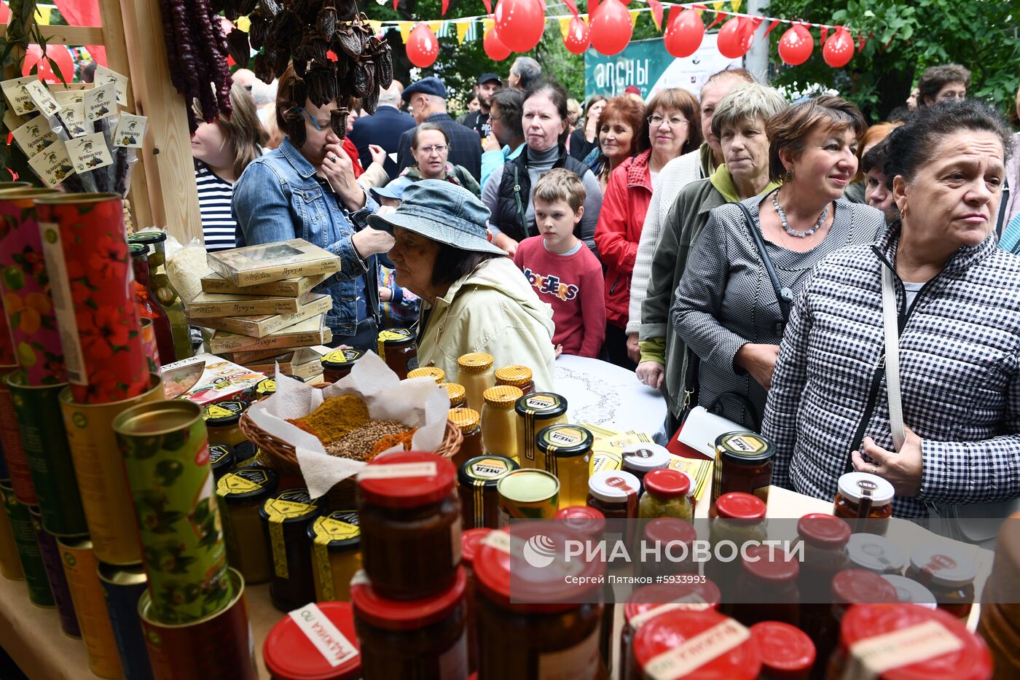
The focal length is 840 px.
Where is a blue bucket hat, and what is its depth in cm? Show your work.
Location: (441, 216)
Opposite edges: (369, 216), (505, 251)
Apparent size = sqrt((505 - 369)**2 + (251 - 216)**2) = 140 px
Actual size ~ 26.4 cm
Depth = focal length * actual size / apparent size = 840 * 26.4 / 140 = 158.4 cm
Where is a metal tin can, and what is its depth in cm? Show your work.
Location: (175, 509)
Opposite edges: (156, 404), (195, 620)
Apparent size = sqrt((195 - 156)**2 + (620 - 404)**2) = 219 px
Actual size ~ 17.8 cm
Depth = focal length * actual size / apparent size = 840 * 17.8 / 219 = 68.3 cm
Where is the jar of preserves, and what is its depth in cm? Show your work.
Location: (910, 643)
Opposite edges: (841, 635), (989, 654)
Apparent size = sqrt((989 - 841)**2 + (654 - 635)**2) = 149 px
Actual size ~ 9.2 cm
Depth = focal length * actual size / apparent size = 840 * 9.2 / 149 = 51.9 cm
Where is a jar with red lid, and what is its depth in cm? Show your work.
Location: (538, 610)
Opposite edges: (517, 524), (550, 671)
Apparent size = sqrt((550 - 517)**2 + (671 - 524)**2) = 151 px
Actual size ~ 10.4 cm
Depth = focal length * actual size / apparent size = 840 * 10.4 / 151 = 57.9 cm
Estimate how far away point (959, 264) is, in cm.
126.4
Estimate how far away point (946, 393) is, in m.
1.250
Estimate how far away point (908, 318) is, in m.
1.304
